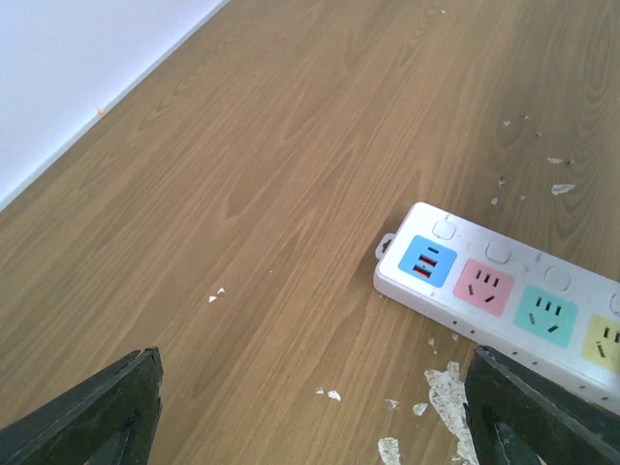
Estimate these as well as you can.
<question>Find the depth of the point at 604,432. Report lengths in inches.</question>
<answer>2.2</answer>
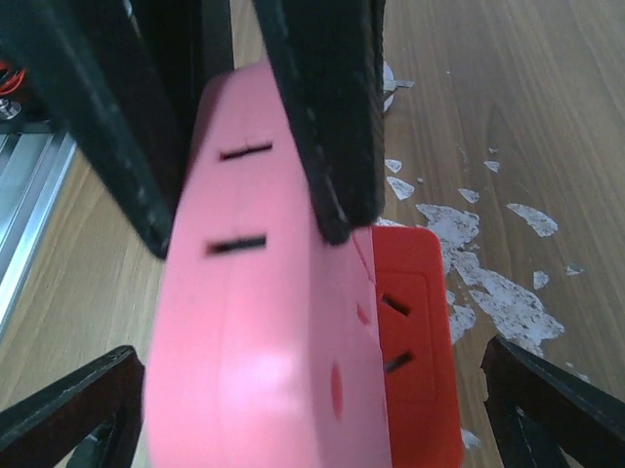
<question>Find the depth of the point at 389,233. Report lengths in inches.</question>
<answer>4.0</answer>
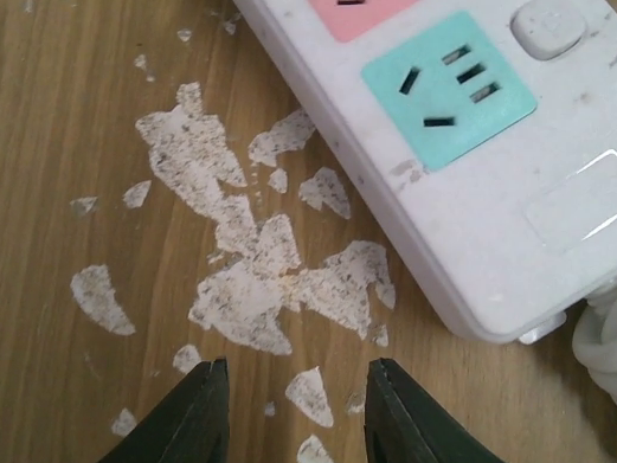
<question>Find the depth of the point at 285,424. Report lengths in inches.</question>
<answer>5.4</answer>
